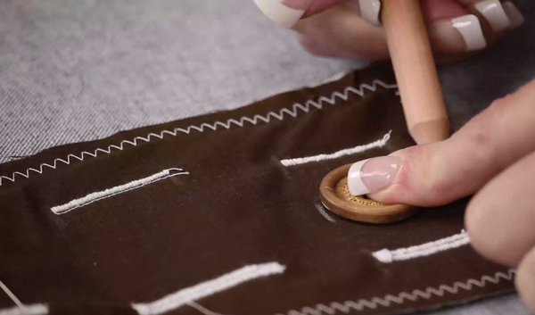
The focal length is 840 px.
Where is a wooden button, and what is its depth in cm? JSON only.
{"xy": [358, 203], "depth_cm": 17.9}
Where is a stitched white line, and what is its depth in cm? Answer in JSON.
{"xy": [116, 190], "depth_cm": 18.7}
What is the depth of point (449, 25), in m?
0.213
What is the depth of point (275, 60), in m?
0.257
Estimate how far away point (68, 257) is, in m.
0.169
